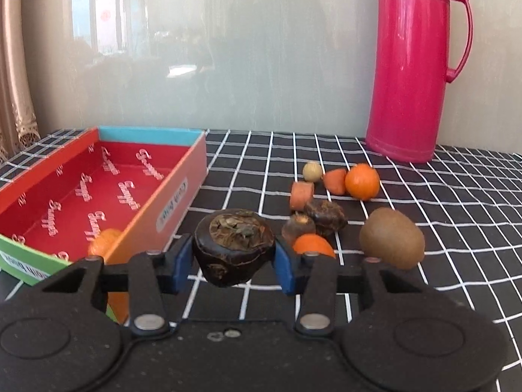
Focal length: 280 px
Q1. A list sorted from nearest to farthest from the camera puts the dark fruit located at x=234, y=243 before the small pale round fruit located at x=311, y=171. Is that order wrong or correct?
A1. Correct.

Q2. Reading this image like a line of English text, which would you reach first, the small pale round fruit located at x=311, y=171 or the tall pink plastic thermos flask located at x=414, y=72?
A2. The small pale round fruit.

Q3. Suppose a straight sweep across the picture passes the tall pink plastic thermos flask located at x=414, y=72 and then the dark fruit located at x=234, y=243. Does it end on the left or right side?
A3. Left.

